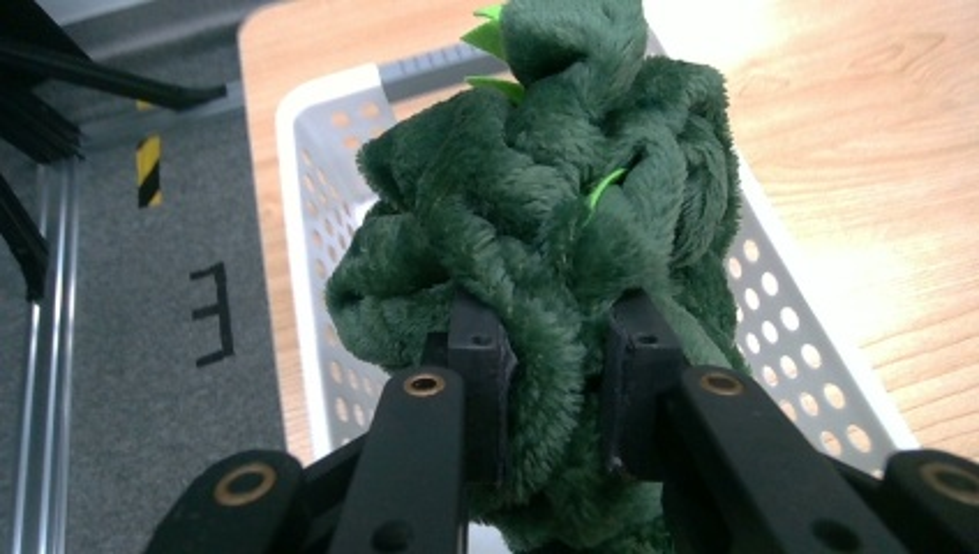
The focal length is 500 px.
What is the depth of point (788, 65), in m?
0.293
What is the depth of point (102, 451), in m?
0.858
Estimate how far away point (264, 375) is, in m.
0.885
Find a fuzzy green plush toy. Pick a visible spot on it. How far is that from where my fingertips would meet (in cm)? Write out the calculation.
Where the fingertips would meet: pixel (535, 305), depth ≈ 11.2 cm
Fuzzy green plush toy: pixel (552, 183), depth ≈ 8.3 cm
Forward = object depth − fingertip depth = 8.3 − 11.2 = -2.9 cm
Right of the fingertips ≈ 0.0 cm
Down from the fingertips ≈ -2.2 cm
Distance = √(forward² + right² + down²) = √((-2.9)² + 0.0² + (-2.2)²) = 3.6 cm
